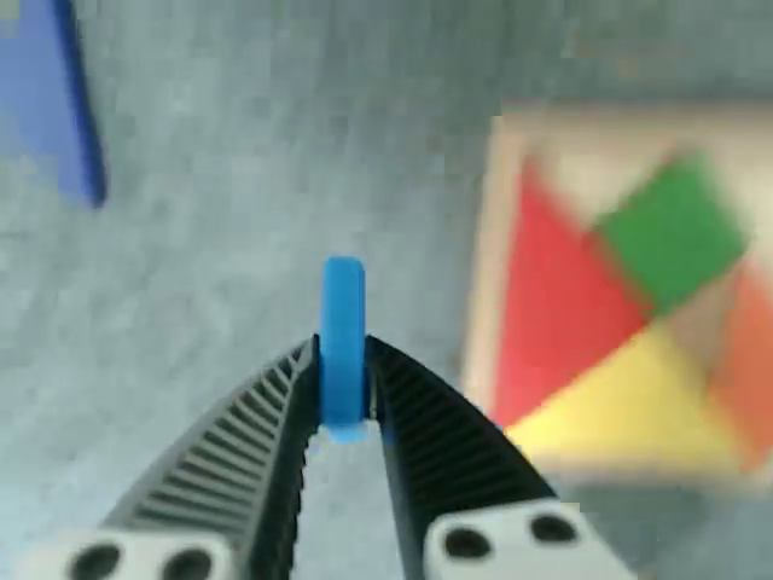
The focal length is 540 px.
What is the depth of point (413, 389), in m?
0.108
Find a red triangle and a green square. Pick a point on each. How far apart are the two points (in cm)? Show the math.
Red triangle: at (573, 311), depth: about 18.2 cm
Green square: at (672, 238), depth: about 17.4 cm
Gap across the image: about 3.7 cm
Depth gap = 18.2 - 17.4 = 0.8 cm
Distance = sqrt(gap across the image^2 + depth gap^2) = sqrt(3.7^2 + 0.8^2) = 3.8 cm
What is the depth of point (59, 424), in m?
0.221
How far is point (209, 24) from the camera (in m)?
0.165
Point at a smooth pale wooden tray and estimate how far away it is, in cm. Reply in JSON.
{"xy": [599, 151], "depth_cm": 16.9}
